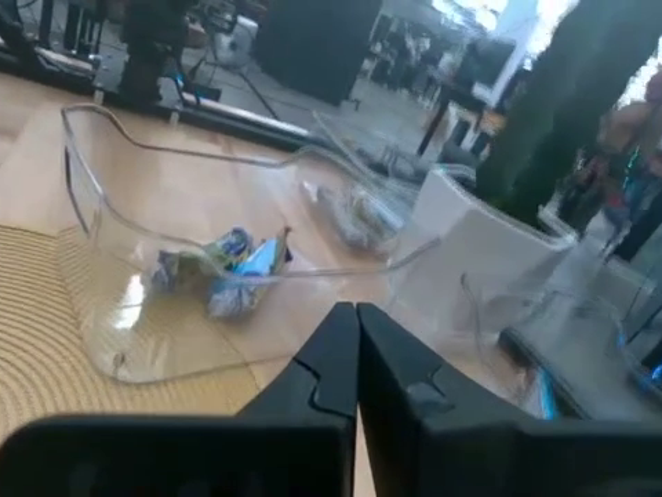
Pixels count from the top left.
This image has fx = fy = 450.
Prompt: Estimate depth: the spot at pixel (335, 25). (Unit: cm) Roughly is fine. Digits only.
Response: 447

Prompt: Not the pixel distance, the real one: how far is the spot at pixel (523, 258) from the spot at pixel (476, 93) in cm? Roughly is fine. Digits only.
Response: 450

Prompt: How far into the scene is the spot at pixel (476, 93), counting from the camera in cm? Roughly is fine. Digits only.
Response: 441

Prompt: Tell me the distance between the camera and the spot at pixel (356, 21). (Unit: cm) Roughly is fine. Digits only.
Response: 446

